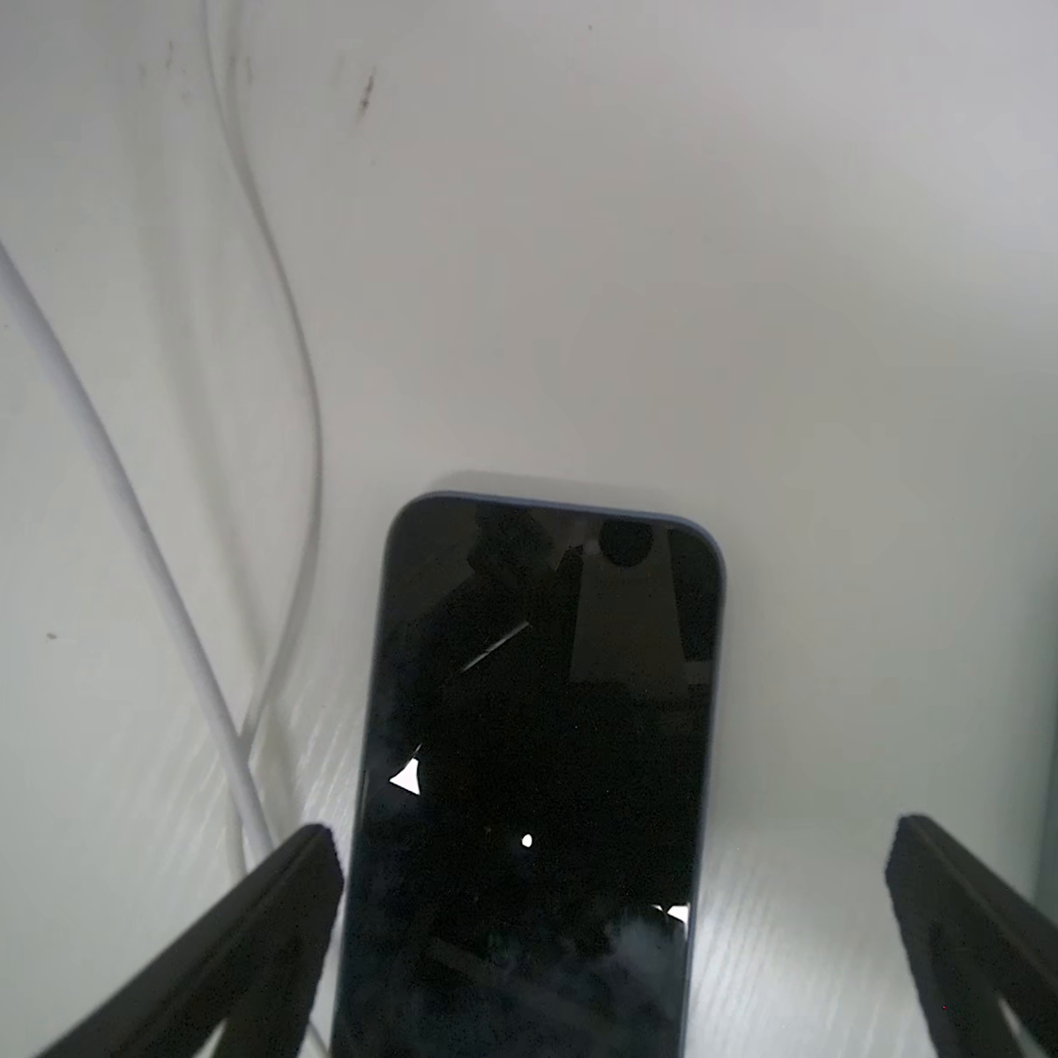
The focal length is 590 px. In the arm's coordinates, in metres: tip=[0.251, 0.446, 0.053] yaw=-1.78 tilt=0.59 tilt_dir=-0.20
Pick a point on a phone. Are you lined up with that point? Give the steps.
Phone: at (549, 733)
Spot straight below the gripper: (613, 796)
Error right in the picture ≈ -0.014 m
Error up in the picture ≈ 0.012 m
Picture right, in the arm's axes = (cos(yaw), sin(yaw)) = (cos(-1.78), sin(-1.78)) = (-0.208, -0.978)
Picture up, in the arm's axes = (-sin(yaw), cos(yaw)) = (0.978, -0.208)
Move = error right · picture right + error up · picture up = -0.014 · (-0.208, -0.978) + 0.012 · (0.978, -0.208) = (0.015, 0.011) m
Goal = tip + move = (0.251, 0.446) + (0.015, 0.011) = (0.266, 0.457) m
Distance to move = √(0.015² + 0.011²) = 0.019 m
Lined up (within 0.02 m)? 0.019 < 0.02, so yes
